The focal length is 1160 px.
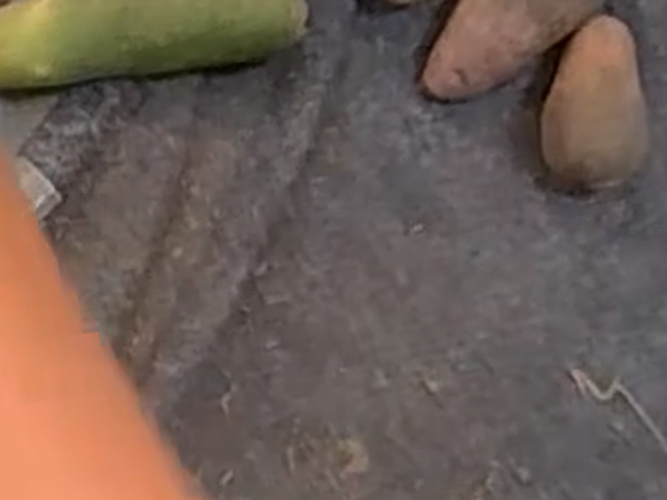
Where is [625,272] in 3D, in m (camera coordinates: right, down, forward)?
(0.178, 0.015, 0.746)

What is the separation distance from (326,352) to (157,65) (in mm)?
200

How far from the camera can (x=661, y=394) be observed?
28.73 inches

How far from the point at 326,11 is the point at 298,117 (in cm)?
7.8

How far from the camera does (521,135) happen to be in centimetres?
76.0

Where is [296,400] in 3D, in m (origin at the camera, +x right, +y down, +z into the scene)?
(-0.022, 0.091, 0.698)

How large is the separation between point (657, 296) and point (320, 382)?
8.50 inches

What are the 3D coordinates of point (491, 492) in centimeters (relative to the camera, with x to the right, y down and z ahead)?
(9.3, 14.4, 69.5)

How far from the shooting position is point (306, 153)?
72.3 centimetres

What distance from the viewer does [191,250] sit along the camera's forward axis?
27.91 inches

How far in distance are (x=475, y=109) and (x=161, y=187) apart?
204mm

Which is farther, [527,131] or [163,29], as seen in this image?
[527,131]

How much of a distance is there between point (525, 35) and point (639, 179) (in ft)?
0.382

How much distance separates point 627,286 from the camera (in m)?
0.744

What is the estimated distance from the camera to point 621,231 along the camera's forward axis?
753 mm

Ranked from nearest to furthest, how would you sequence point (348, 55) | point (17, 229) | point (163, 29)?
point (17, 229) < point (163, 29) < point (348, 55)

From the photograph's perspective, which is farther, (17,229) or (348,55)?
(348,55)

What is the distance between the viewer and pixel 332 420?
698 mm

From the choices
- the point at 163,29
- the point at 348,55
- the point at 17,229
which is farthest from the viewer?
the point at 348,55

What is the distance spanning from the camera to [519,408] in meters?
0.711

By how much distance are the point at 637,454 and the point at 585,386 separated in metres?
0.050

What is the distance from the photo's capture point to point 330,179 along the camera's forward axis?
28.63 inches
